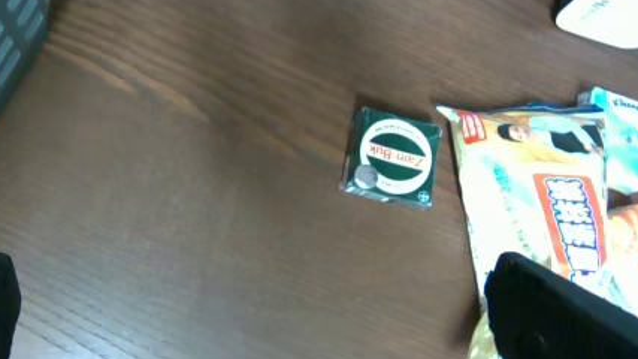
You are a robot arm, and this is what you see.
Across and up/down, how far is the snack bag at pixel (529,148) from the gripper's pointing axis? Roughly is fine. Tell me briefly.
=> Move the gripper 199 mm right and 103 mm down.
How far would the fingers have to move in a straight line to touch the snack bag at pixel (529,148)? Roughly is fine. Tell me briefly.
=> I estimate 317 mm.
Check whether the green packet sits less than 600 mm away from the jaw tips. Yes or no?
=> Yes.
